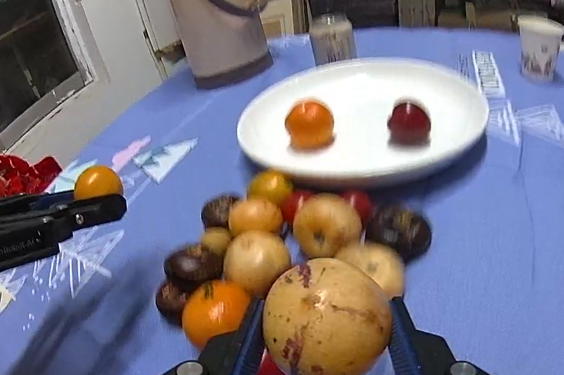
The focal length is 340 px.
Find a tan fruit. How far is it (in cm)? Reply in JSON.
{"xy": [325, 313], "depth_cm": 9.8}
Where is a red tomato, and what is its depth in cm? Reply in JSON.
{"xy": [291, 204], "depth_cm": 25.0}
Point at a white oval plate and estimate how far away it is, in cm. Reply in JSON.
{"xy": [362, 92], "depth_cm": 40.7}
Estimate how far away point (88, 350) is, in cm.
20.8
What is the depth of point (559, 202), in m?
0.232
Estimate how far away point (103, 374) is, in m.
0.192
